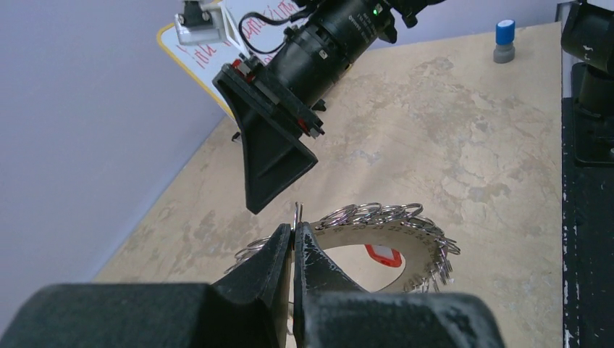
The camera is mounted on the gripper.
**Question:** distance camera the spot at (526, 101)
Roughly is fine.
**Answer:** 0.46 m.

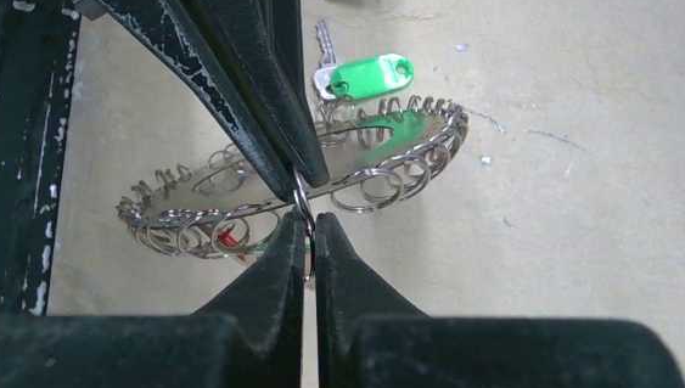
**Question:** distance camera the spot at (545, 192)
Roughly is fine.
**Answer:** 0.29 m.

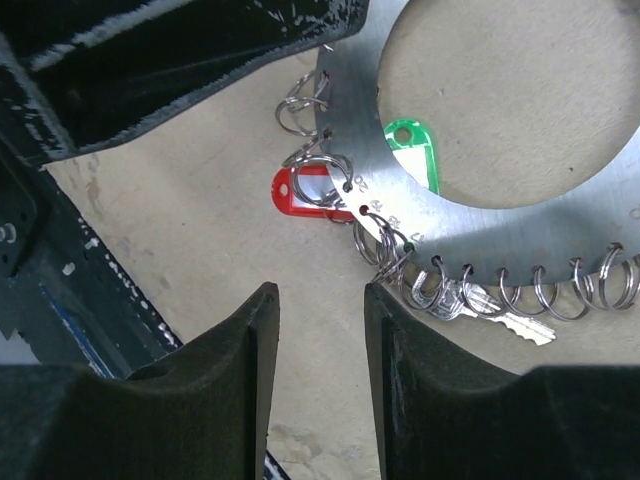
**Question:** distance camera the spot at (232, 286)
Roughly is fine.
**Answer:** 0.22 m.

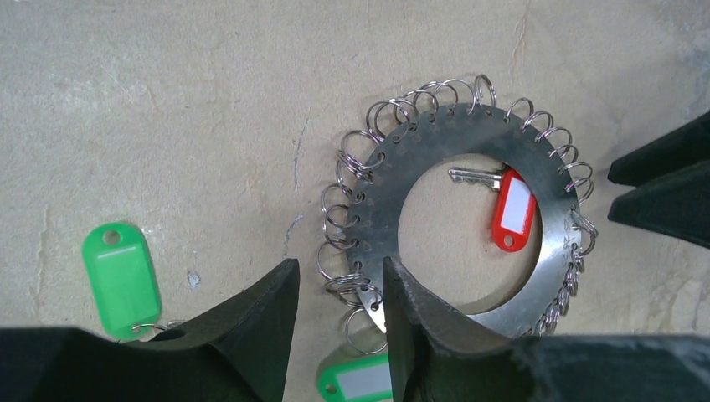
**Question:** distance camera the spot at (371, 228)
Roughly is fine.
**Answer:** 0.18 m.

